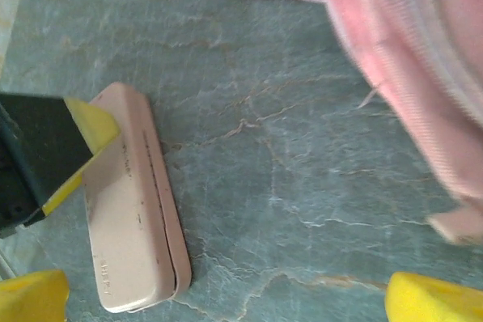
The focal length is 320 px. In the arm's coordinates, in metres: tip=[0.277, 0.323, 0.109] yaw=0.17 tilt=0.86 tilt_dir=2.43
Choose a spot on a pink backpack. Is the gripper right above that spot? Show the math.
Pink backpack: pixel (410, 31)
Spot straight below the gripper: (330, 258)
Offset right in the image ≈ 0.050 m
Offset up in the image ≈ 0.081 m
Image right, in the arm's axes = (cos(yaw), sin(yaw)) = (cos(0.17), sin(0.17)) = (0.986, 0.169)
Image up, in the arm's axes = (-sin(yaw), cos(yaw)) = (-0.169, 0.986)
Move = offset right × image right + offset up × image up = 0.050 × (0.986, 0.169) + 0.081 × (-0.169, 0.986) = (0.036, 0.088) m
Target = tip + move = (0.277, 0.323) + (0.036, 0.088) = (0.313, 0.411) m
Length of the move = √(0.036² + 0.088²) = 0.095 m
Lined up (within 0.02 m)? 0.095 ≥ 0.02, so no
